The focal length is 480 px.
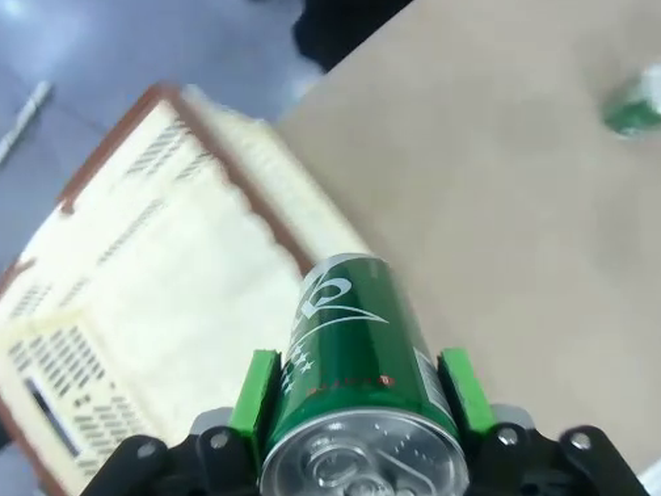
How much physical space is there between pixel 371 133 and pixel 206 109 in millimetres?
200

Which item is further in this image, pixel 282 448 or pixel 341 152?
pixel 341 152

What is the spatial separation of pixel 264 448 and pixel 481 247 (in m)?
0.406

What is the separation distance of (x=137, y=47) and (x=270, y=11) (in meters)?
0.527

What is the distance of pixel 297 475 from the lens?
0.329 feet

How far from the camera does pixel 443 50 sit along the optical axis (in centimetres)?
46.2

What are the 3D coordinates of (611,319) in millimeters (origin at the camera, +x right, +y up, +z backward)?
(299, -77, -442)

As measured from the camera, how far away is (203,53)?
1454 mm

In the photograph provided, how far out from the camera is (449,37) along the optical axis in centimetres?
46.0

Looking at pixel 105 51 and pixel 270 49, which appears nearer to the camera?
pixel 270 49

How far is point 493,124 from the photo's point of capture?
458 mm

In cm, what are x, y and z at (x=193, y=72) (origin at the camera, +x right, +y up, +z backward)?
(-45.6, 58.2, -146.8)

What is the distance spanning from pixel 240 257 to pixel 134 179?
0.536 feet

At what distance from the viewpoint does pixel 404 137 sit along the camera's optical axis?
480 millimetres

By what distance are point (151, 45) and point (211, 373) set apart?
4.525ft

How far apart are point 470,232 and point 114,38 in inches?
63.90

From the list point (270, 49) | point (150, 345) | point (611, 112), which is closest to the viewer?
point (611, 112)

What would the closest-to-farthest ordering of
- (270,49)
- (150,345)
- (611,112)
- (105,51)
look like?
1. (611,112)
2. (150,345)
3. (270,49)
4. (105,51)

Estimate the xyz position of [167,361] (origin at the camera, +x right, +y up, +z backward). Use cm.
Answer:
(-20.5, -14.4, -56.6)

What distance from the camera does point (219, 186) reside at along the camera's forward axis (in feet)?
1.739

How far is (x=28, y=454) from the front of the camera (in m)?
0.389

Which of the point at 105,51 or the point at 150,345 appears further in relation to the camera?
the point at 105,51

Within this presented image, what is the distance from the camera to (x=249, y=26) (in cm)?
140.8
